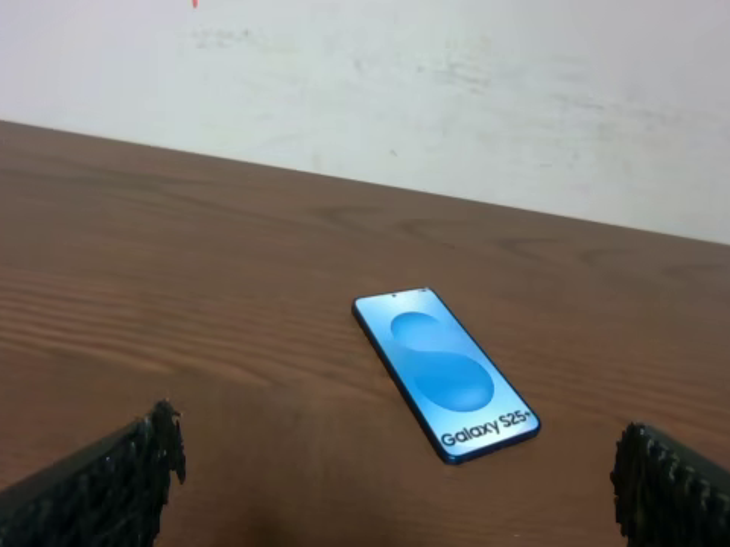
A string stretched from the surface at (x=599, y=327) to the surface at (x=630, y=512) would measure 37 cm.
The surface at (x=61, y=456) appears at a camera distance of 26 cm.
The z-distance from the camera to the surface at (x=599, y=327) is 42 cm.
